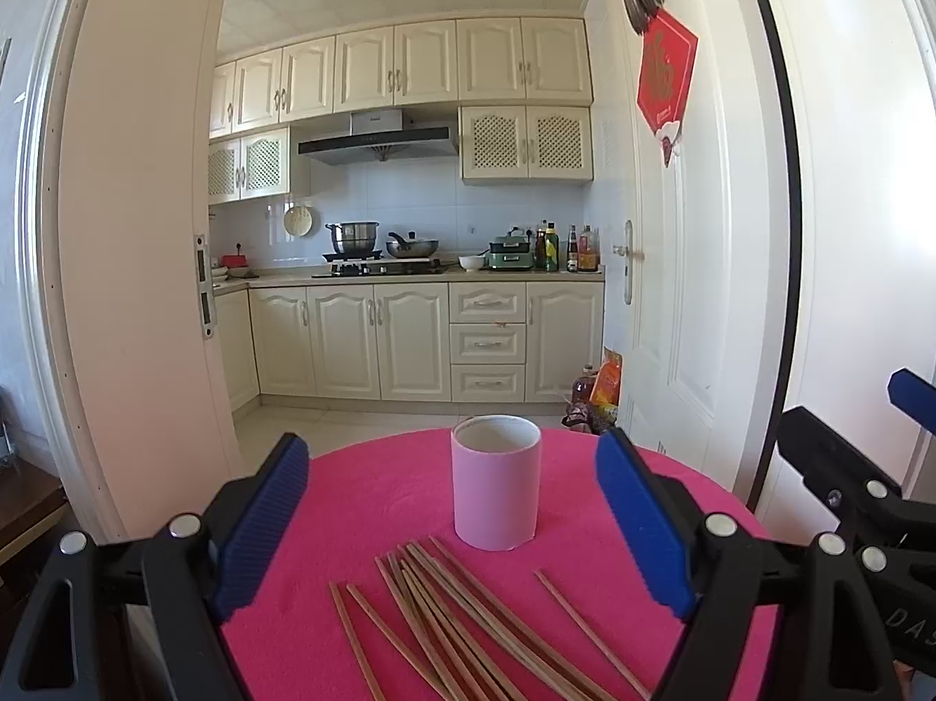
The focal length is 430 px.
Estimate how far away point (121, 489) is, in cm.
33.4
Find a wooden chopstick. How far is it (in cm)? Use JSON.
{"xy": [354, 643], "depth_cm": 24.0}
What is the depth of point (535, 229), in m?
2.57
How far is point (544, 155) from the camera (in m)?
2.29
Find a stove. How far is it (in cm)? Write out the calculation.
Pixel: (378, 266)
Endpoints: (329, 266), (440, 263)
Span in pixels = √((440 - 329)² + (266 - 263)²) = 111 px
Physical span ≈ 66.9 cm
Distance from the camera = focal length · physical span / span in pixels = 430 · 66.9 / 111 = 259.2 cm
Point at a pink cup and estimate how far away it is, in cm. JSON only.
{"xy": [503, 475], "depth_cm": 34.0}
